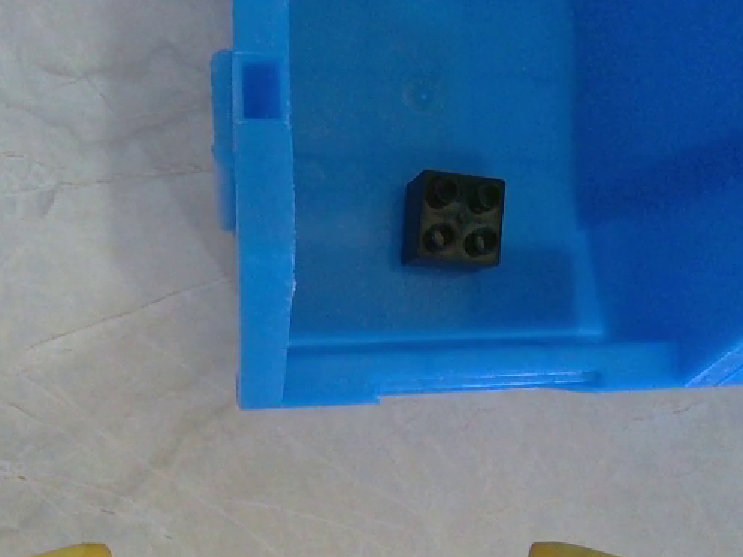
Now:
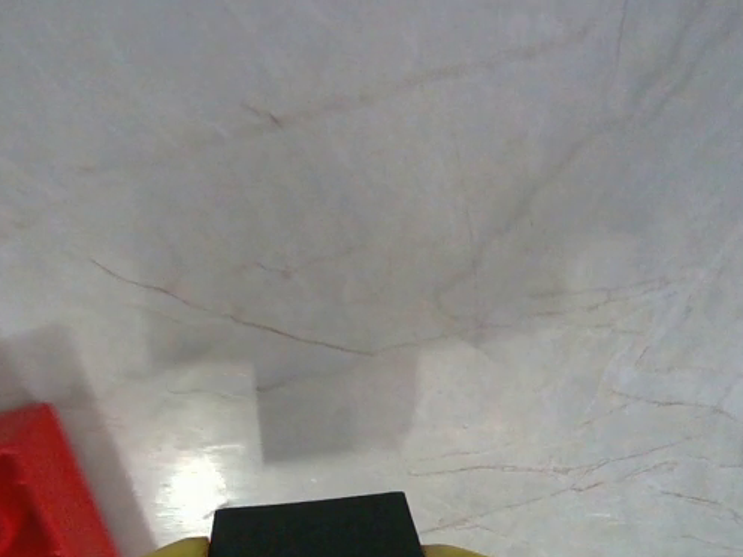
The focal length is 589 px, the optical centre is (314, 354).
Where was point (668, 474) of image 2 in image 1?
out of view
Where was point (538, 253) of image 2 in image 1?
out of view
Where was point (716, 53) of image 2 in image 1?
out of view
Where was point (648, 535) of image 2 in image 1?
out of view
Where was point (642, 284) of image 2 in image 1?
out of view
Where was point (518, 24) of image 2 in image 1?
out of view
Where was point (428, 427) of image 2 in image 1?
out of view
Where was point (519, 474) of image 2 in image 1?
out of view
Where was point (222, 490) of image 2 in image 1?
out of view
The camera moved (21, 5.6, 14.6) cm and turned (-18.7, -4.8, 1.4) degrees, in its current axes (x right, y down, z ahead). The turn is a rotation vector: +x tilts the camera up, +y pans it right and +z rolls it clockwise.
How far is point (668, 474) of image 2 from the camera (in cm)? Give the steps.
Match in image 1: out of view, so can't triangulate
Depth by eye ~ 14.4 cm
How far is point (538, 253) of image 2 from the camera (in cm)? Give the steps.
Match in image 1: out of view, so can't triangulate
Depth by eye ~ 12.3 cm
